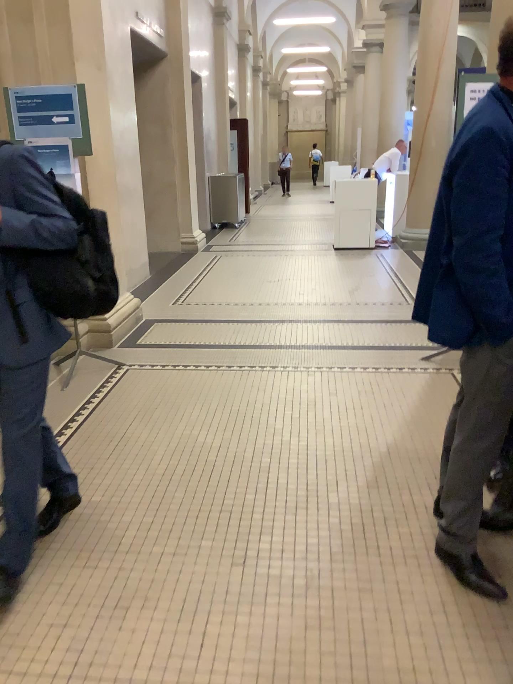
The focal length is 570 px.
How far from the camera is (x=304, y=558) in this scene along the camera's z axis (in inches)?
81.1

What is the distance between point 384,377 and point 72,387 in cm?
202

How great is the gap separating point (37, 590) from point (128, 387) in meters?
1.79

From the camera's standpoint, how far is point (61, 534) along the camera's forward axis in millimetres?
2219

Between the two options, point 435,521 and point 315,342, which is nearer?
point 435,521

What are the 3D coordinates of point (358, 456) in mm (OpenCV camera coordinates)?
(495, 590, 2738)

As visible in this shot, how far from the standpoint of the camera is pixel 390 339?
4355 millimetres

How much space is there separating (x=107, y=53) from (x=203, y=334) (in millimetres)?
2264

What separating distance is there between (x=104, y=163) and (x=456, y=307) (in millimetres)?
3411

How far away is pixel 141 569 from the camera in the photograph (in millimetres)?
2027

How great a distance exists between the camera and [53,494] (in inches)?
85.8

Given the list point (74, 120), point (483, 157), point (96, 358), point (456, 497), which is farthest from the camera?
point (96, 358)

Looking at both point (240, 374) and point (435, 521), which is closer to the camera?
point (435, 521)

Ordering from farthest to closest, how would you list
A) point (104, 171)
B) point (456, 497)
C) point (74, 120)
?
point (104, 171) > point (74, 120) > point (456, 497)

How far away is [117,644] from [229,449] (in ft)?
4.02

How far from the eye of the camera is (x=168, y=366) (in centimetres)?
399

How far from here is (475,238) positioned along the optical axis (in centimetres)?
160

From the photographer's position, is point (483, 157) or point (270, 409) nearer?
point (483, 157)

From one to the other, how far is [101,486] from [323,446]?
1.08 metres

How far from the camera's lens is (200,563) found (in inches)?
80.5

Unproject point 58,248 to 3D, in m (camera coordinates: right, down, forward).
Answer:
(-0.64, -0.28, 1.85)

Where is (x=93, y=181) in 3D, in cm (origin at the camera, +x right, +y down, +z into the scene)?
(-123, -116, 430)

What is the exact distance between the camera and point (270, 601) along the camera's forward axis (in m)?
1.86
